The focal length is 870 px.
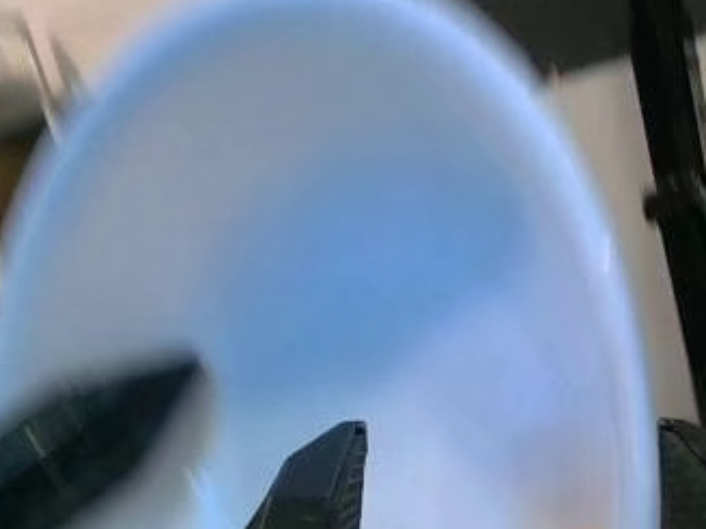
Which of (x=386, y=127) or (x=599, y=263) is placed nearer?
(x=599, y=263)

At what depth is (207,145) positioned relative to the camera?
0.16 meters

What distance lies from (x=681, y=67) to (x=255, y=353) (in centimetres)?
62.6

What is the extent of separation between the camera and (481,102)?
0.356 feet

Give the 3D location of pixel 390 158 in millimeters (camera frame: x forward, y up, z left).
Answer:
(137, 16, -6)

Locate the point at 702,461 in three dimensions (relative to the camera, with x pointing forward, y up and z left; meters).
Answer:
(0.084, -0.020, -0.035)

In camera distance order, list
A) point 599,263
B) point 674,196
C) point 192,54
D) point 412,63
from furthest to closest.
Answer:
point 674,196, point 192,54, point 412,63, point 599,263

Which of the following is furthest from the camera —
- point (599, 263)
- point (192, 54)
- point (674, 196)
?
point (674, 196)

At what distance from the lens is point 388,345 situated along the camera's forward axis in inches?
5.85

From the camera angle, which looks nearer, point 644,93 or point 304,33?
point 304,33

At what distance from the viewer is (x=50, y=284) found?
17.9 centimetres

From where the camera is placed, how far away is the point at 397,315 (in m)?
0.15

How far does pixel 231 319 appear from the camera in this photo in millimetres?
170

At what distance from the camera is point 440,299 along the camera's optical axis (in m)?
0.14

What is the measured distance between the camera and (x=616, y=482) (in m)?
0.09

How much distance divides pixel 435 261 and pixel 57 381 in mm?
85

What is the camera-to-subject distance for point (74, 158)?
166mm

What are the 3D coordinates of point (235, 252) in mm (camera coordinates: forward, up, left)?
(166, 2, 22)

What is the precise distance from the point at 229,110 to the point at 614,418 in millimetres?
90

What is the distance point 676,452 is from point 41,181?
0.13 metres

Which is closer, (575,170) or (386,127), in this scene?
(575,170)

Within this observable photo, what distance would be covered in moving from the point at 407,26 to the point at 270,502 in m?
0.06

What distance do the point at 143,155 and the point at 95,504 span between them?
0.07m
